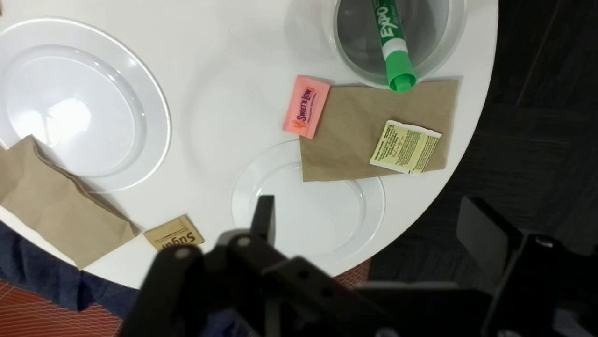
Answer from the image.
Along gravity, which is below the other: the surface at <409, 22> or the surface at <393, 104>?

It's the surface at <393, 104>.

